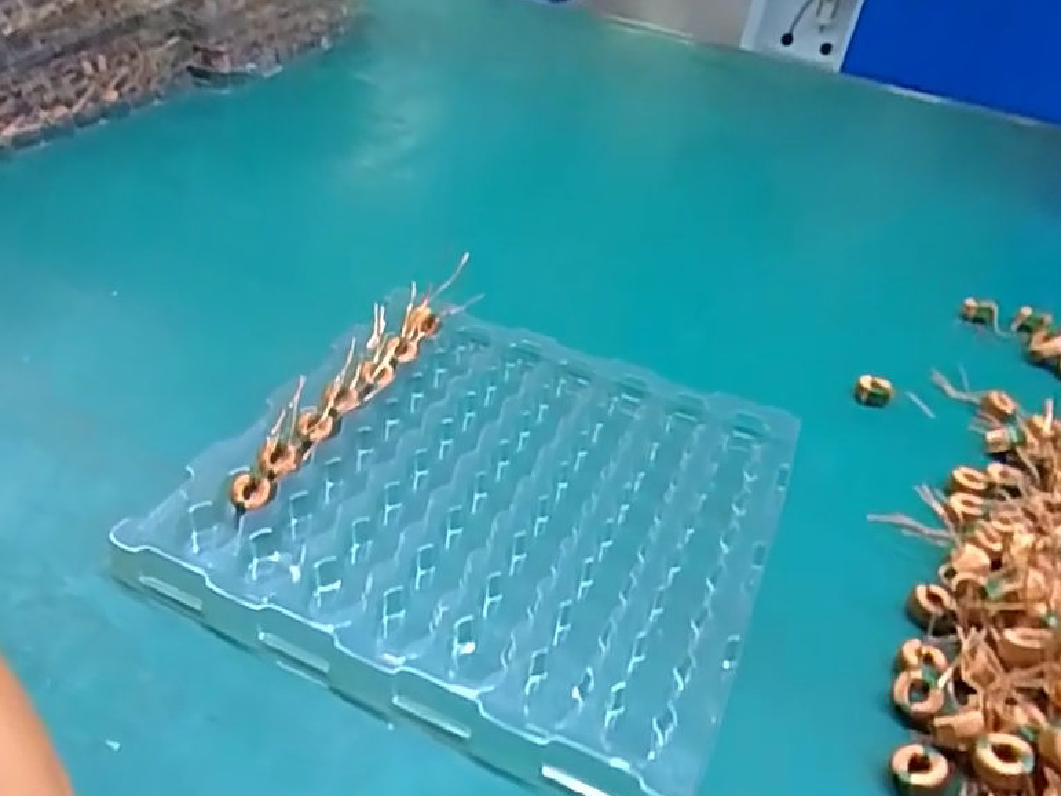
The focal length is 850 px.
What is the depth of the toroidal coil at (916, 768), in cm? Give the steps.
Opposite edges: (888, 768), (950, 768)
Actual size ≈ 2.6 cm
Size in the image = 950 - 888 = 62 px
Distance from the camera = focal length × actual size / size in the image = 850 × 2.6 / 62 = 35.6 cm
